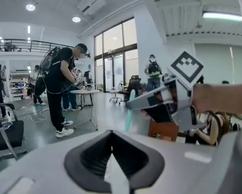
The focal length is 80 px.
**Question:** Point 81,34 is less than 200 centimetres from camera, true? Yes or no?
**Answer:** No

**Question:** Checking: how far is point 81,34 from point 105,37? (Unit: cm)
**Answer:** 196 centimetres

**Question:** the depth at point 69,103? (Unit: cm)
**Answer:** 215 centimetres

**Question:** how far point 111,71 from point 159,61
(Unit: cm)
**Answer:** 265 centimetres

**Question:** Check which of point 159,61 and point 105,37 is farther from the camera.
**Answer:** Point 105,37

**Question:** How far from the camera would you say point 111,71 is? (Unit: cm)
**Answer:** 470 centimetres

